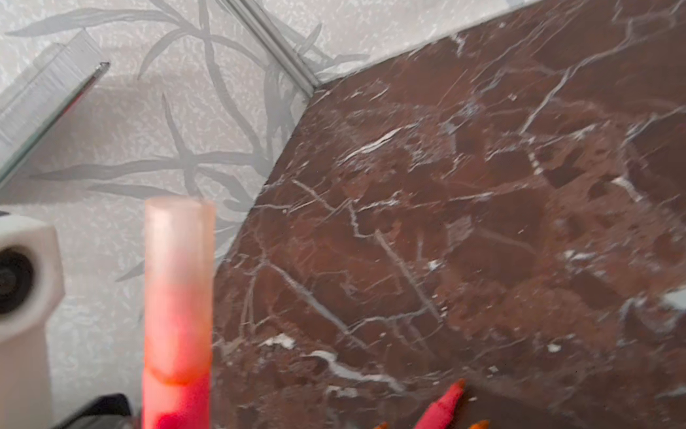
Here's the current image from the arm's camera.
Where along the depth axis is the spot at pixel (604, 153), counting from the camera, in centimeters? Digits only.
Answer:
43
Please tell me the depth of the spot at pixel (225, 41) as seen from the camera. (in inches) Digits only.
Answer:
31
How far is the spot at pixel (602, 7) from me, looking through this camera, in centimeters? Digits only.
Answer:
53
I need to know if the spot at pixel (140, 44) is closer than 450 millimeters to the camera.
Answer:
no
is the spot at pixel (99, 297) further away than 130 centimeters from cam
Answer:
no
